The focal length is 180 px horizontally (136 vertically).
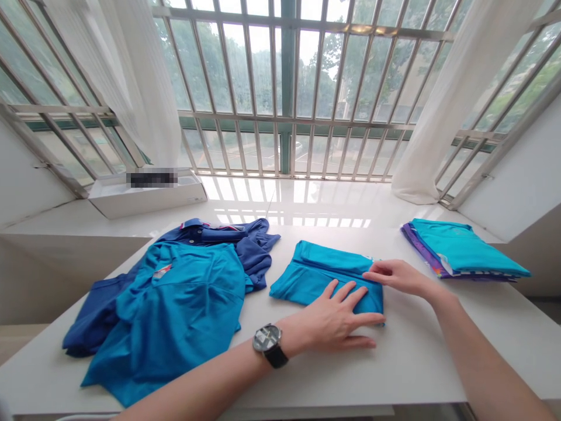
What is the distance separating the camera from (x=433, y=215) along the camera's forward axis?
86.8 centimetres

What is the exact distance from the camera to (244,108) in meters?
0.936

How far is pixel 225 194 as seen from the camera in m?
1.394

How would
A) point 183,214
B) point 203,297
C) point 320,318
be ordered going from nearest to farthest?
point 320,318
point 203,297
point 183,214

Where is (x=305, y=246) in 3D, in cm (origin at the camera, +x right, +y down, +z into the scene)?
(7.0, 12.6, 47.9)

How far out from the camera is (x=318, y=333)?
10.28 inches

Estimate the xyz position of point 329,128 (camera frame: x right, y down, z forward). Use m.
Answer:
(0.268, -0.582, 0.932)

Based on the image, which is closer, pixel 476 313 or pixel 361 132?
pixel 476 313

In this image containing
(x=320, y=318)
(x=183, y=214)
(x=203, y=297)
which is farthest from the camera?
(x=183, y=214)

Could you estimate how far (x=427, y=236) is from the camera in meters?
0.427

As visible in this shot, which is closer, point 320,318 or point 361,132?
point 320,318

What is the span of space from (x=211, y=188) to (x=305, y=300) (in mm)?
1201

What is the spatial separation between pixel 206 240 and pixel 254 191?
858mm

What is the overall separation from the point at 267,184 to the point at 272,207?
28.5 cm

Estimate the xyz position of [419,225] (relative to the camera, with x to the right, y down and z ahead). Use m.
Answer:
(0.408, 0.058, 0.473)

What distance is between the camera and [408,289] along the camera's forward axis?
0.289 m

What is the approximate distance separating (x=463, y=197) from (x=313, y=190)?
811mm

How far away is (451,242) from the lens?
39.3cm

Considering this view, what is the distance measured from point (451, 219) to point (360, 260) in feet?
2.421

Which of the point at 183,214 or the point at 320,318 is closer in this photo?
the point at 320,318

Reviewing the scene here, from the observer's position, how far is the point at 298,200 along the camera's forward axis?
1327 mm

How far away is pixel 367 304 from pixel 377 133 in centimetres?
105.4

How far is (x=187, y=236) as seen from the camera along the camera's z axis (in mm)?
535
